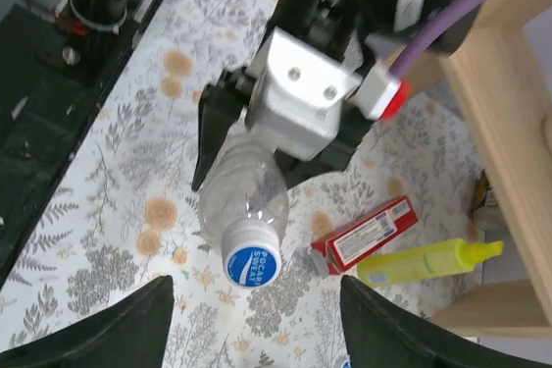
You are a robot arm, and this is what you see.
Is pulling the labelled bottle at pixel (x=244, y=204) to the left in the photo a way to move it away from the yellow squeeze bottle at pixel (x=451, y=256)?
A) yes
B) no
A
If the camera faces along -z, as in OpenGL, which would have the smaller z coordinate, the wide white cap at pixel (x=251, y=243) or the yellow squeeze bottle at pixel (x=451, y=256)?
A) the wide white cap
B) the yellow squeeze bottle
B
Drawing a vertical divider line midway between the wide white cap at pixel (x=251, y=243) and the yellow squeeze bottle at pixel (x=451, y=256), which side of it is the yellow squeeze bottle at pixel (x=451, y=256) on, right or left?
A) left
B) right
B
